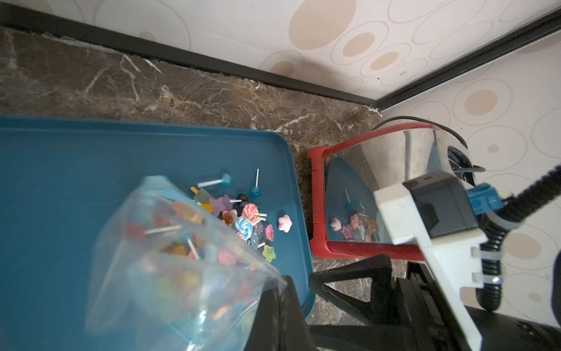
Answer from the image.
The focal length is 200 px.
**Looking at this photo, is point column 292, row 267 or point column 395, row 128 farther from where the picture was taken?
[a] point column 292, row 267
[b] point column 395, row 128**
a

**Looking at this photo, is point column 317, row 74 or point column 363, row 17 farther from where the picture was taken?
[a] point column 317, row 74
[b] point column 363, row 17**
a

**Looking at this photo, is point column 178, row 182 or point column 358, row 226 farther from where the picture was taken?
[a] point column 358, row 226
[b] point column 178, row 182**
a

